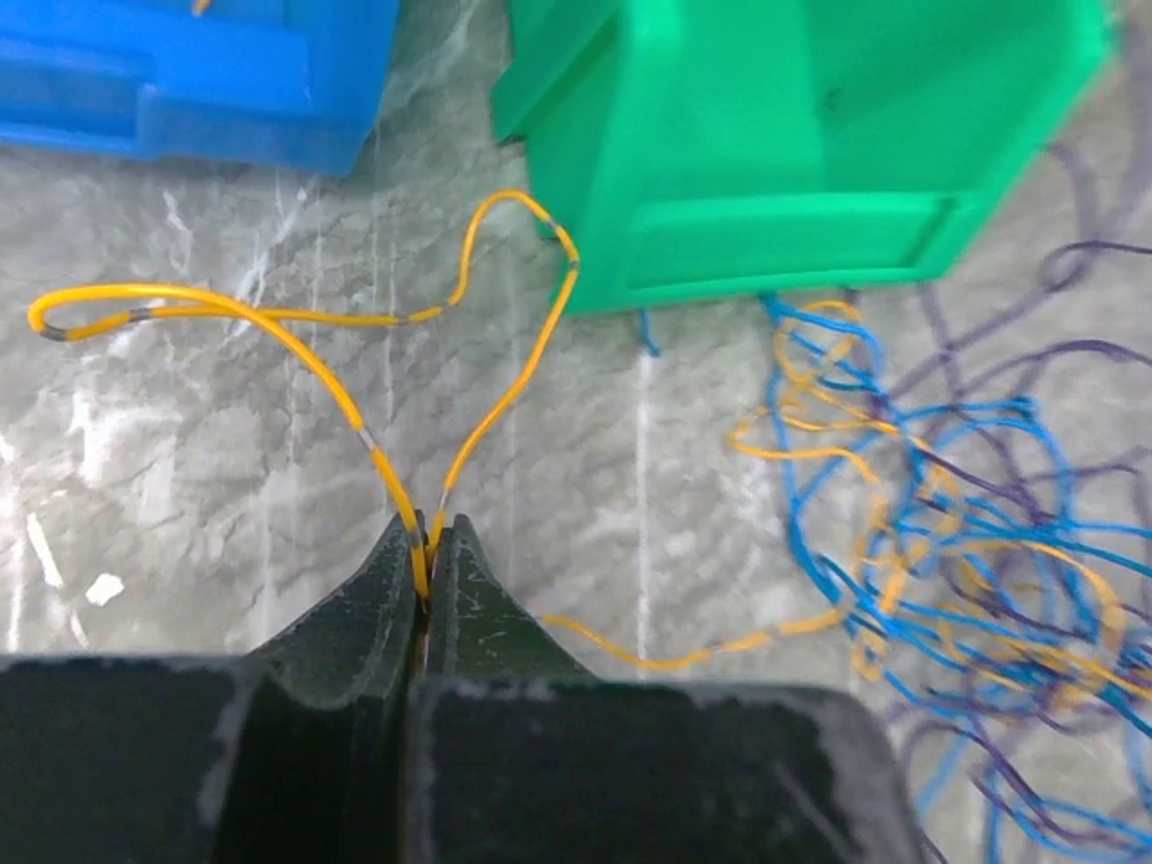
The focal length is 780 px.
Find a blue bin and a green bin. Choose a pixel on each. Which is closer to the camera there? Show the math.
Blue bin: pixel (242, 81), depth ≈ 13.6 cm
Green bin: pixel (783, 143), depth ≈ 23.6 cm
Depths: 13.6 < 23.6
Answer: blue bin
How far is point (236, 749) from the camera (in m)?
0.034
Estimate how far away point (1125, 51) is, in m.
0.291
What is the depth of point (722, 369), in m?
0.231
